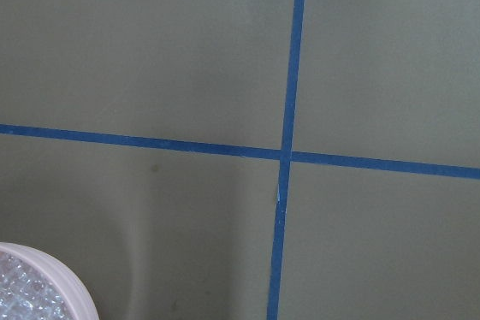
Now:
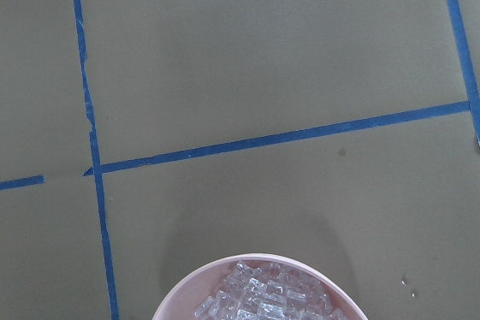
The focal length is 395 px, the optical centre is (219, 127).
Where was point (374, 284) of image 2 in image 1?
[146, 303]
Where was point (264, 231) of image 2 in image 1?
[60, 226]
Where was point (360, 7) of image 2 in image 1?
[212, 32]
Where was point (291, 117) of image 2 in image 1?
[118, 121]
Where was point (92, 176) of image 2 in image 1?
out of view
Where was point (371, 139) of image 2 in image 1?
[184, 163]
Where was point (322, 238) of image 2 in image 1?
[112, 246]
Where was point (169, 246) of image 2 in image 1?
out of view
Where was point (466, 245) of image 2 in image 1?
[239, 287]
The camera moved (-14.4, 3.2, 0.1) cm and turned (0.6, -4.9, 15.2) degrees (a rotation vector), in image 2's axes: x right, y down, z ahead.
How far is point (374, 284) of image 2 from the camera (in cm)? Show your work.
In image 1: (146, 303)
Lens distortion: small
With the camera's turn undone = (146, 303) rotated by (-0.6, 4.9, -15.2) degrees = (229, 315)
Shift in x = 229 - 374 = -145 px
Pixels from centre = 229 - 219 = 10 px
Depth = (focal length * move right - pixels from centre * move ahead) / shift = (395 * (-14.4) - 10 * 0.1) / (-145) = (-5688 - 1) / (-145) = -5689 / (-145) = 39.2 cm
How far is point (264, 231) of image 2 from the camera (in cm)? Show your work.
In image 1: (60, 226)
Lens distortion: small
With the camera's turn undone = (60, 226) rotated by (-0.6, 4.9, -15.2) degrees = (128, 261)
Shift in x = 128 - 264 = -136 px
Pixels from centre = 128 - 219 = -91 px
Depth = (focal length * move right - pixels from centre * move ahead) / shift = (395 * (-14.4) - (-91) * 0.1) / (-136) = (-5688 - (-9.1)) / (-136) = -5678.9 / (-136) = 41.8 cm
